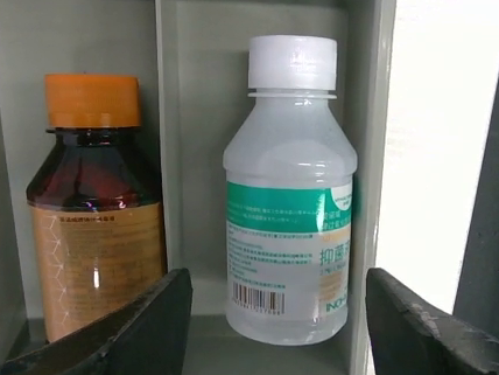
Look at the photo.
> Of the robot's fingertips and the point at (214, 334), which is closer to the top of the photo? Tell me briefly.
The robot's fingertips are closer to the top edge than the point at (214, 334).
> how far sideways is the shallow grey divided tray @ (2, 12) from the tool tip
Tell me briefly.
Estimate: 96mm to the left.
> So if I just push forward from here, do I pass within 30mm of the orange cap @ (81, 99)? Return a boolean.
False
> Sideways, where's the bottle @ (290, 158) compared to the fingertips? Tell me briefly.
5mm to the right to line up with the bottle @ (290, 158).
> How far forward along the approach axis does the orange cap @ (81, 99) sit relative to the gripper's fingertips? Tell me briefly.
33mm or so.
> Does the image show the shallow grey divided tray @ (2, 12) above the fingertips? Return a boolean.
True.
